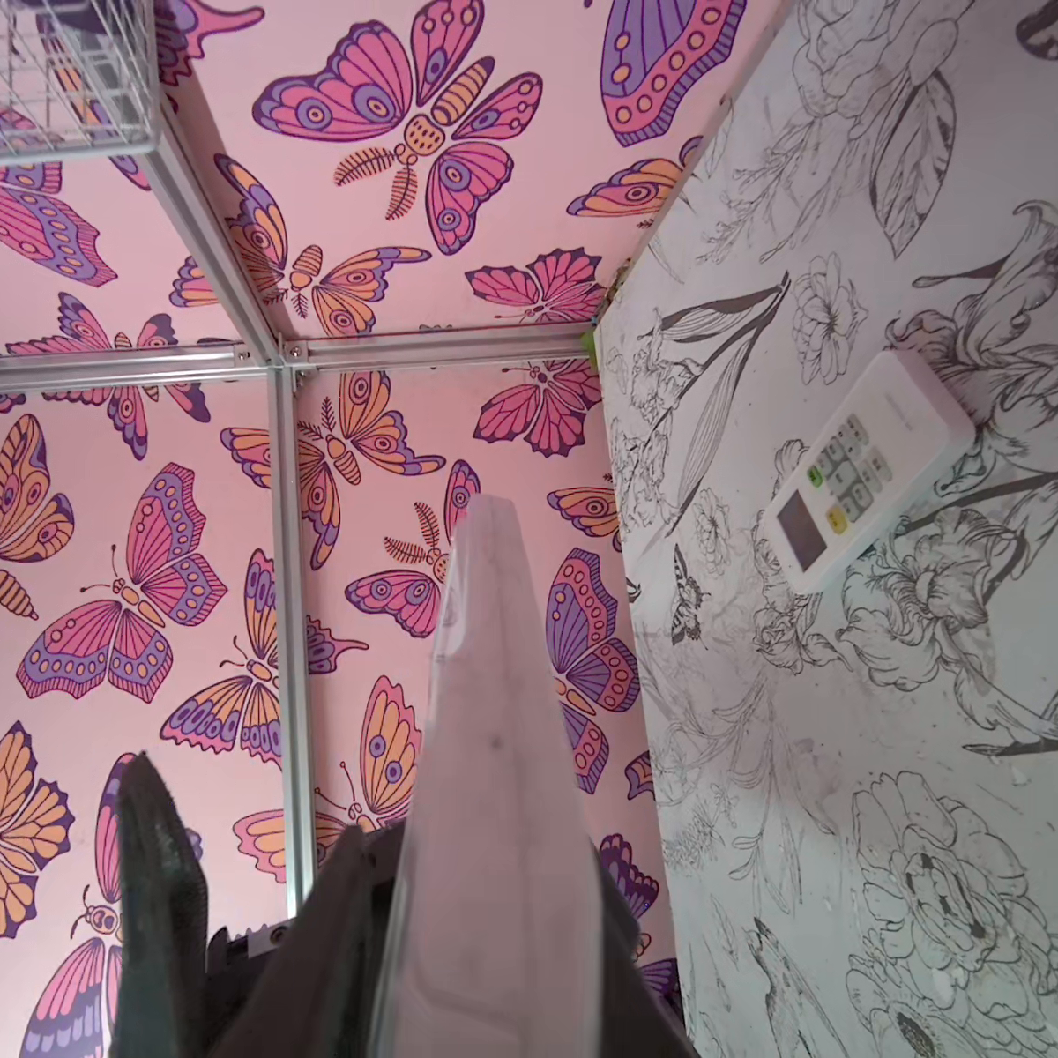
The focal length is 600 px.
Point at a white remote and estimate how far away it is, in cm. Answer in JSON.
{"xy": [897, 431], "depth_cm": 26.6}
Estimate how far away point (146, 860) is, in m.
0.13
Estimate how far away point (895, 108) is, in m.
0.28
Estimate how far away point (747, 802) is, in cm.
44.6
